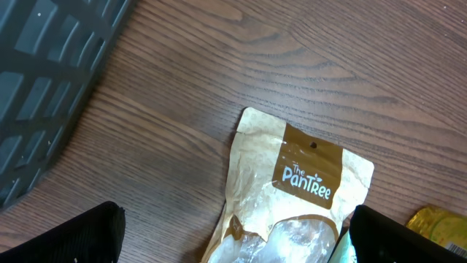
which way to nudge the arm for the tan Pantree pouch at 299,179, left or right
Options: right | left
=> right
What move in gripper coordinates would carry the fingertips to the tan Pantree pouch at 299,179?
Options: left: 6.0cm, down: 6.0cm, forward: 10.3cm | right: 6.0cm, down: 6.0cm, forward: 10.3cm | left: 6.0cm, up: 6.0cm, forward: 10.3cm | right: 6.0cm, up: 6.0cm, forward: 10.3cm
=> right: 6.0cm, down: 6.0cm, forward: 10.3cm
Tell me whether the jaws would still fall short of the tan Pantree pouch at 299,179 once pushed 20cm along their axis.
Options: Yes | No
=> No
